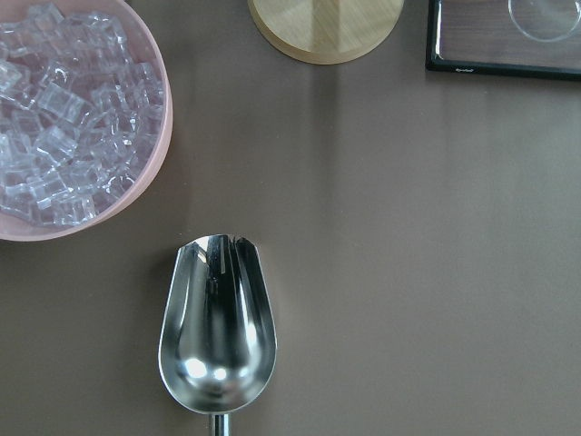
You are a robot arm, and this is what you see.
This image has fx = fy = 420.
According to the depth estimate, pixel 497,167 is fifteen inches from the camera.
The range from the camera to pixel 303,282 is fifteen inches.
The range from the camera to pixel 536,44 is fifteen inches.
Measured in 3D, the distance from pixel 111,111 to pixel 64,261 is six inches.
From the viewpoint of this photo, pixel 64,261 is fifteen inches away.
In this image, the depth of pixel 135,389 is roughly fifteen inches.
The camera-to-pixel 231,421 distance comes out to fifteen inches.
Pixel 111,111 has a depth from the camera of fourteen inches.
